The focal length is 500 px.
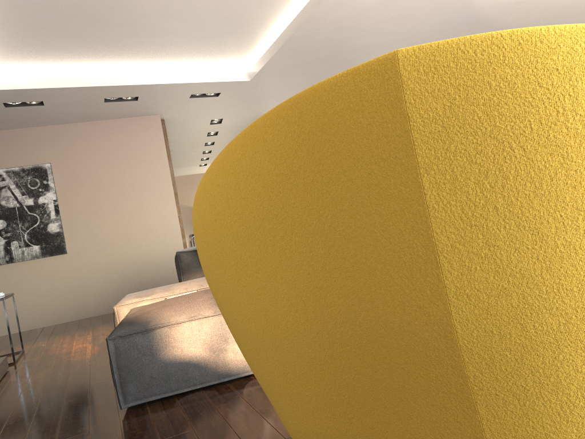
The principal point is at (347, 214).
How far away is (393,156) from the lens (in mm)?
760

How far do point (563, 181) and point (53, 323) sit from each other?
23.1ft

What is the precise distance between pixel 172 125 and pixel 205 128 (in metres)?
0.70

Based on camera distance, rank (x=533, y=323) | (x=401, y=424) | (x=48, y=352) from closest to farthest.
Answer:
(x=533, y=323), (x=401, y=424), (x=48, y=352)

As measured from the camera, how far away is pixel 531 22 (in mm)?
5639

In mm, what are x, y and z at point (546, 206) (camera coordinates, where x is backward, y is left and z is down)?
(-717, -283, -12)

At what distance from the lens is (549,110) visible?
0.69m

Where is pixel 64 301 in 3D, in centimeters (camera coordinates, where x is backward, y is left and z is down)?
(-637, 359, 110)

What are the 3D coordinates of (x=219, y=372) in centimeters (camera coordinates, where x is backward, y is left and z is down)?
(-255, 65, 80)

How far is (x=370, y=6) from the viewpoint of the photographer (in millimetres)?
4376

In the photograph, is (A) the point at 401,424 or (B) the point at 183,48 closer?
(A) the point at 401,424

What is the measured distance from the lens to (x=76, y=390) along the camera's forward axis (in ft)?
9.93

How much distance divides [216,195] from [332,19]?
3916 millimetres

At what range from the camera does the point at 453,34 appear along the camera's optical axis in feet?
18.2

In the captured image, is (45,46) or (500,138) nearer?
(500,138)

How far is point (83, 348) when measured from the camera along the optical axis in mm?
4359

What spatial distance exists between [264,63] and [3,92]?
8.45 feet

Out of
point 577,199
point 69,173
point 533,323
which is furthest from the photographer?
point 69,173

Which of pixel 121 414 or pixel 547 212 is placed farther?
pixel 121 414

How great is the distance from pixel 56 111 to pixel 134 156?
1.09 meters

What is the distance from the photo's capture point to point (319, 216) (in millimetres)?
850

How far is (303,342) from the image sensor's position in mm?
974

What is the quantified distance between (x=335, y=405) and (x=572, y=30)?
30.6 inches
